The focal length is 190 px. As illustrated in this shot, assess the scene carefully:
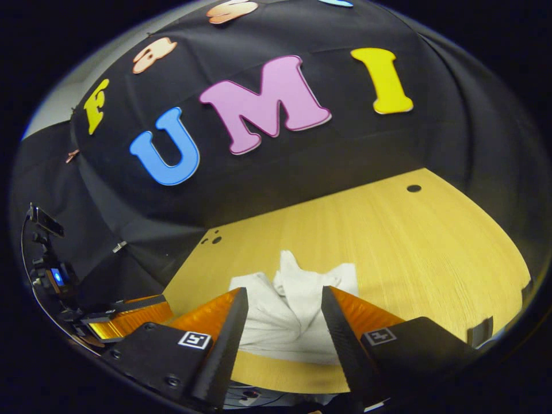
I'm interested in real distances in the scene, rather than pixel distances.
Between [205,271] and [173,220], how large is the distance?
0.386 metres

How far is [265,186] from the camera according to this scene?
0.733m

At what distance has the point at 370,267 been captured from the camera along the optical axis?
36.3 centimetres

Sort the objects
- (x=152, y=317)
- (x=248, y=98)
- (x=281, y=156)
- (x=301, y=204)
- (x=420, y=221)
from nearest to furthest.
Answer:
(x=152, y=317), (x=420, y=221), (x=248, y=98), (x=281, y=156), (x=301, y=204)

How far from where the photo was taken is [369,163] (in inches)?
24.87

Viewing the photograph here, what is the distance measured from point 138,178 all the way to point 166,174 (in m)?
0.184

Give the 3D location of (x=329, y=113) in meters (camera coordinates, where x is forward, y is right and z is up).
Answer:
(0.511, 0.171, 0.346)

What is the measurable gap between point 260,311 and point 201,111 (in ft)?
2.251

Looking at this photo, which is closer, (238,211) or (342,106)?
(342,106)

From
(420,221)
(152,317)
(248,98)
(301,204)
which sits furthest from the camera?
(301,204)

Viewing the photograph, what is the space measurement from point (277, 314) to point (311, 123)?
2.015ft

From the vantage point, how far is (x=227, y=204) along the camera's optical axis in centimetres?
80.3

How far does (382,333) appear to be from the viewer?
2.36 inches

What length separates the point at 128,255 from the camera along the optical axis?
787 mm

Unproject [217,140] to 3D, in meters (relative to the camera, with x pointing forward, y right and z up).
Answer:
(0.590, -0.206, 0.268)

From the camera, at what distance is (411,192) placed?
1.681 feet

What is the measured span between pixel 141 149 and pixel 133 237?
567 millimetres

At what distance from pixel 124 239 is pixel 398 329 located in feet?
3.880

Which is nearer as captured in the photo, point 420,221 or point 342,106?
point 420,221

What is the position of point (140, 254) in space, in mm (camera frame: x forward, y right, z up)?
(836, -799, -307)

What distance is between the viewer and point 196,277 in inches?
25.10

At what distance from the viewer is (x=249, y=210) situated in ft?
2.747

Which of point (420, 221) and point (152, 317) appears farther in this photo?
point (420, 221)
